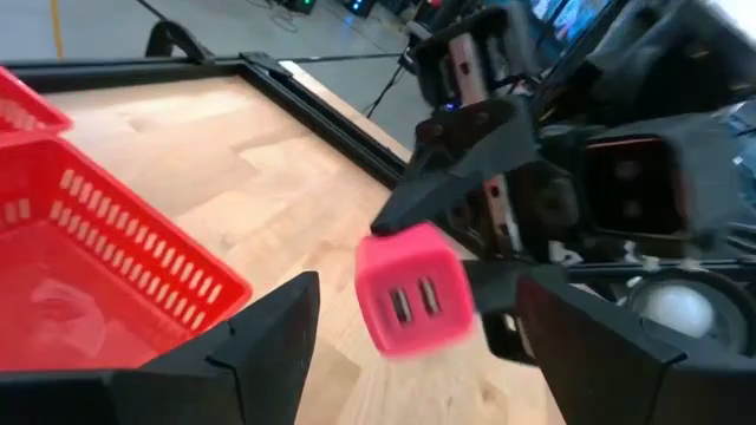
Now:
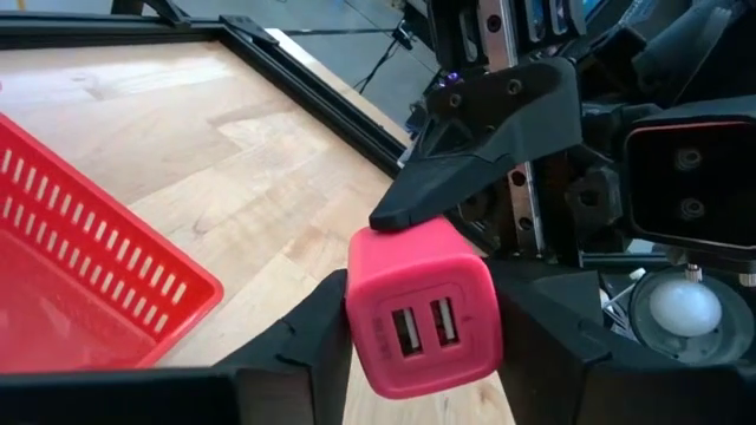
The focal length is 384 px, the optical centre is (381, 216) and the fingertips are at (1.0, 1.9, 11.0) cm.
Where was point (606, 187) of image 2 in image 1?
[564, 194]
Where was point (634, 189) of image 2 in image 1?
[589, 195]
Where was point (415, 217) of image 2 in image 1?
[405, 222]
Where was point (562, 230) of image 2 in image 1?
[535, 233]
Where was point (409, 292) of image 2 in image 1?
[400, 275]
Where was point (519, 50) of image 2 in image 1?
[488, 87]
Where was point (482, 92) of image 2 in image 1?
[458, 123]
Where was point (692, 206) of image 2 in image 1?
[632, 206]
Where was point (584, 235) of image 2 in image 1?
[552, 236]
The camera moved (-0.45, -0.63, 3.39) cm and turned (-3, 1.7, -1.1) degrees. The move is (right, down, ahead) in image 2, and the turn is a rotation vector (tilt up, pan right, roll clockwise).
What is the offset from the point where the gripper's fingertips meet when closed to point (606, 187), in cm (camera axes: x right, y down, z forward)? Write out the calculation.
In image 1: (564, 194)
Lens distortion: small
Without the rotation = (564, 194) rotated by (3, -1.7, 1.1) degrees = (551, 178)
Parallax in x = 551 - 606 = -55 px
Pixels from centre = 551 - 381 = 170 px
Depth = (focal length × move right - pixels from centre × move ahead) / parallax = (384 × (-0.45) - 170 × 3.39) / (-55) = (-172.8 - 576.3) / (-55) = -749.1 / (-55) = 13.6 cm
Right of the camera ≈ 8.1 cm
Down from the camera ≈ -1.1 cm
From the fingertips = (right, down, depth) - fingertips = (8.1, -1.1, 13.6) - (1.0, 1.9, 11.0) = (7.1, -3.0, 2.6) cm
Would closing now pinch that exact spot? no
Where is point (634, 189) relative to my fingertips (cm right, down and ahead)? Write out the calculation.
In image 1: (589, 195)
Lens distortion: small
Without the rotation = (589, 195) rotated by (3, -1.7, 1.1) degrees = (576, 179)
Parallax in x = 576 - 634 = -58 px
Pixels from centre = 576 - 381 = 195 px
Depth = (focal length × move right - pixels from centre × move ahead) / parallax = (384 × (-0.45) - 195 × 3.39) / (-58) = (-172.8 - 661.05) / (-58) = -833.85 / (-58) = 14.4 cm
Right of the camera = (x - centre x) × depth / focal length = (634 - 381) × 14.4 / 384 = 9.5 cm
Down from the camera = (y - centre y) × depth / focal length = (189 - 216) × 14.4 / 384 = -1.0 cm
From the fingertips = (right, down, depth) - fingertips = (9.5, -1.0, 14.4) - (1.0, 1.9, 11.0) = (8.5, -2.9, 3.4) cm
Would closing now pinch that exact spot? no
